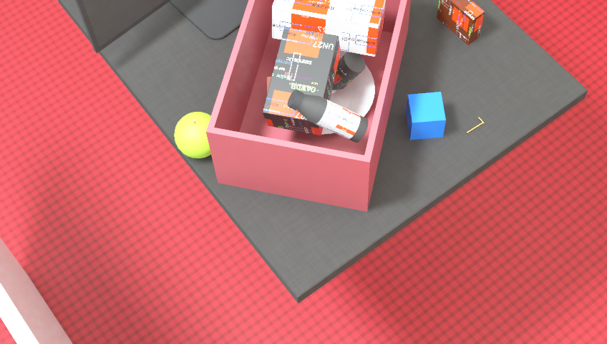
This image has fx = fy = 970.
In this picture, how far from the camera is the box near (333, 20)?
5.3 feet
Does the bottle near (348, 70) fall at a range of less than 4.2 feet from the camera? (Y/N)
N
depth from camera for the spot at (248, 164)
5.2 feet
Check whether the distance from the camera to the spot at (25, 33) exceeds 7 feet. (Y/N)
Y
